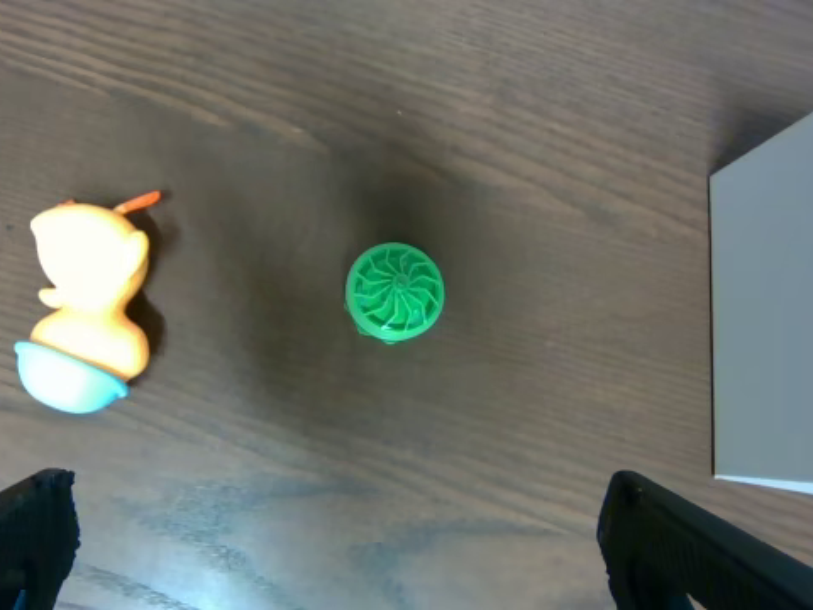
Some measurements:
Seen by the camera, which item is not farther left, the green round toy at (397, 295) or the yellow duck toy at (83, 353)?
the green round toy

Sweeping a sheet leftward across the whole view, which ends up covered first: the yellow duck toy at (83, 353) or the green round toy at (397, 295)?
the green round toy

